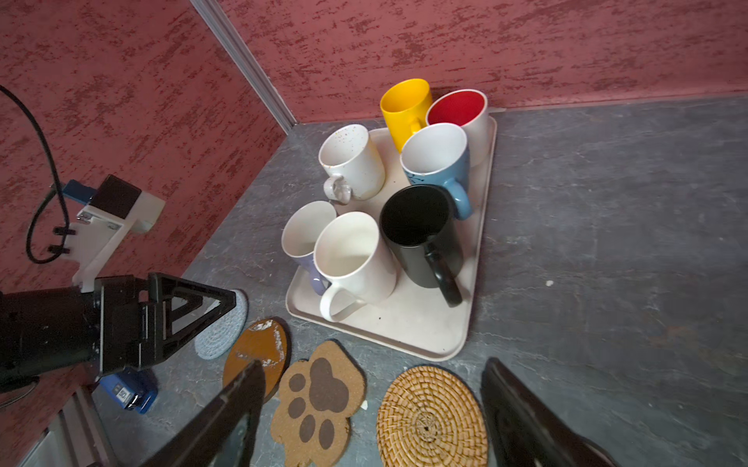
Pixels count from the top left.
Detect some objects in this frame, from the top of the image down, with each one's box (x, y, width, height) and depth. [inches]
yellow mug: [380, 79, 52, 74]; 18.0 in
white mug: [426, 89, 69, 78]; 15.8 in
white tray: [286, 118, 211, 243]; 12.6 in
blue mug: [400, 123, 73, 97]; 14.1 in
white mug: [319, 124, 66, 80]; 15.5 in
blue plastic object: [62, 179, 35, 26]; 8.5 in
black mug: [379, 184, 84, 123]; 13.9 in
purple and white mug: [281, 201, 56, 94]; 15.6 in
white mug: [313, 211, 83, 111]; 13.9 in
brown round coaster: [223, 319, 66, 83]; 15.1 in
paw-shaped cork coaster: [271, 341, 94, 126]; 12.5 in
woven wicker coaster: [377, 366, 111, 101]; 10.3 in

